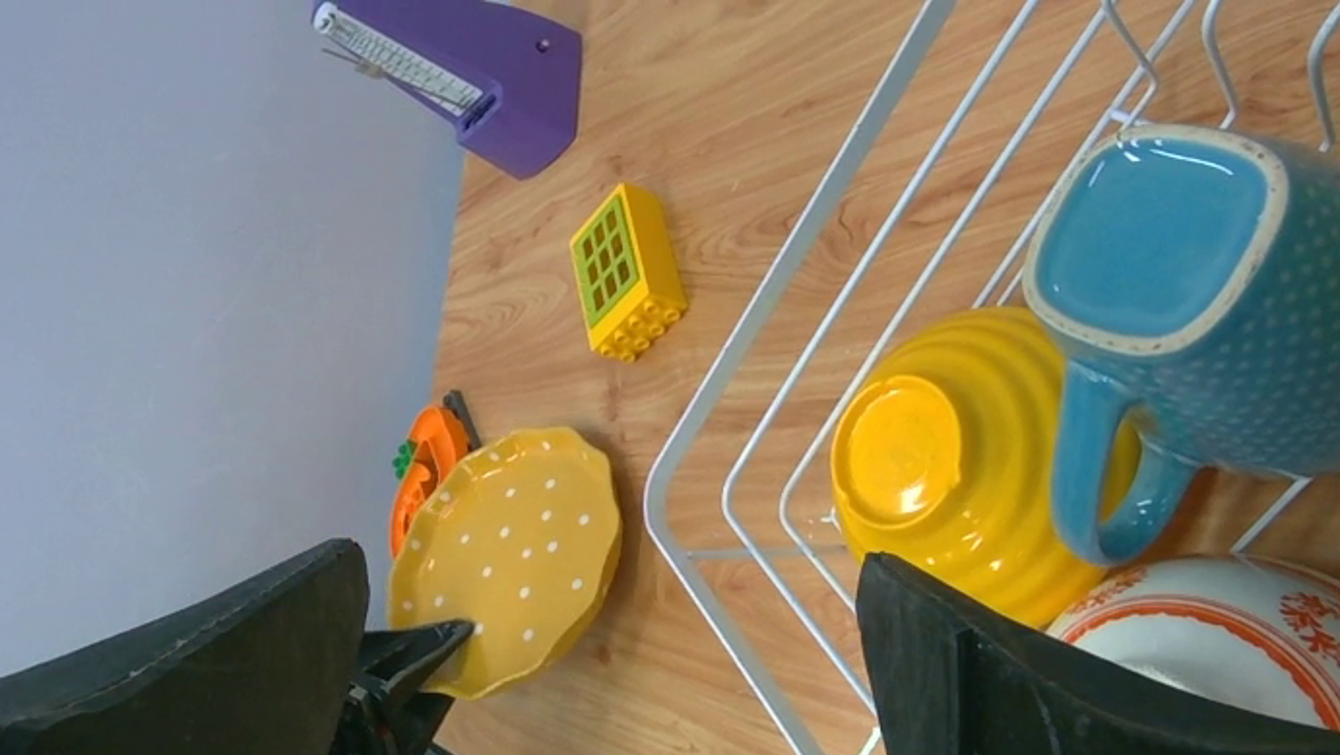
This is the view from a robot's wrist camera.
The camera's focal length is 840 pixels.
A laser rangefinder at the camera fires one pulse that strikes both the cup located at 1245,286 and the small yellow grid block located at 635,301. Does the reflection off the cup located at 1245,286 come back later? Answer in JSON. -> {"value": "no"}
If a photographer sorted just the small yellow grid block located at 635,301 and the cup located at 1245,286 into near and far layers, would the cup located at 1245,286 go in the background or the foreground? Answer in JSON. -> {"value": "the foreground"}
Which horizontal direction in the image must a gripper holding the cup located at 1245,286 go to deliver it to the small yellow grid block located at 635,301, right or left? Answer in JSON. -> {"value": "left"}
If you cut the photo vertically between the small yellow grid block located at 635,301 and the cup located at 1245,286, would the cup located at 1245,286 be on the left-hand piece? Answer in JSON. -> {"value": "no"}
